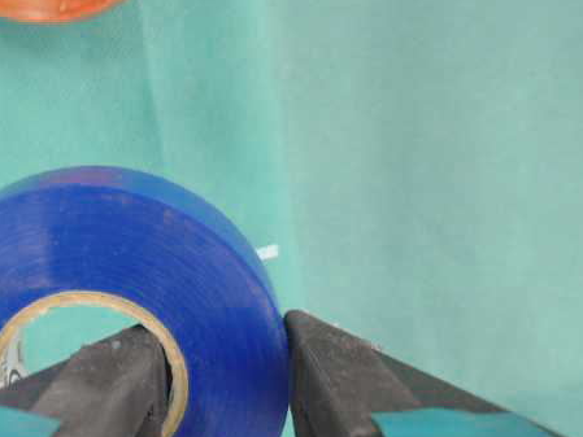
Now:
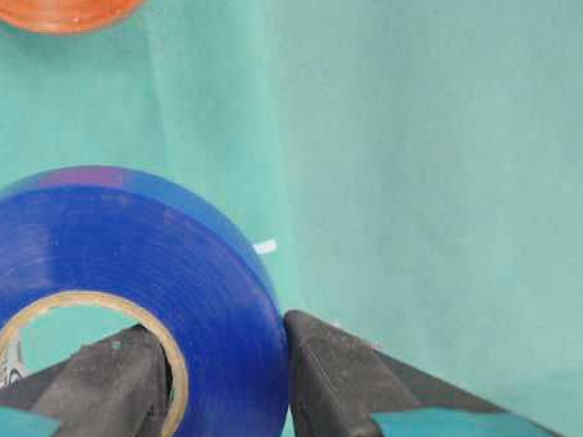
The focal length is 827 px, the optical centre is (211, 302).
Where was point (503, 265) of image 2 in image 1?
[516, 269]
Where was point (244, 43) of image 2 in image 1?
[246, 34]
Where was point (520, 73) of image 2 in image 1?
[538, 67]
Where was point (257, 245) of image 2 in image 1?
[258, 246]
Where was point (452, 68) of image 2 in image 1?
[467, 61]
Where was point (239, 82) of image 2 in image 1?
[240, 76]
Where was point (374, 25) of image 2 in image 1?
[384, 15]
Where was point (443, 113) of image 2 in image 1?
[456, 109]
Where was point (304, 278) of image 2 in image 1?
[307, 283]
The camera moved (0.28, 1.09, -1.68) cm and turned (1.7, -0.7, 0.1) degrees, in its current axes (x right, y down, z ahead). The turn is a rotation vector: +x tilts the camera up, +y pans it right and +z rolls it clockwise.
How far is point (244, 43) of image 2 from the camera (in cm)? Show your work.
Match in image 1: (246, 34)
Lens distortion: small
With the camera's turn undone = (246, 34) rotated by (-1.7, 0.7, -0.1) degrees = (255, 61)
Shift in y = 61 - 43 = 18 px
Pixels from centre = 61 - 302 = -241 px
Depth = (focal length · move down - pixels from centre · move ahead) / shift = (827 · 1.09 - (-241) · (-1.68)) / 18 = (901.43 - 404.88) / 18 = 496.55 / 18 = 27.6 cm
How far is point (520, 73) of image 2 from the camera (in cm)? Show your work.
Match in image 1: (538, 67)
Lens distortion: small
With the camera's turn undone = (538, 67) rotated by (-1.7, 0.7, -0.1) degrees = (547, 92)
Shift in x = 547 - 520 = 27 px
Pixels from centre = 547 - 211 = 336 px
Depth = (focal length · move right - pixels from centre · move ahead) / shift = (827 · 0.28 - 336 · (-1.68)) / 27 = (231.56 - (-564.48)) / 27 = 796.04 / 27 = 29.5 cm
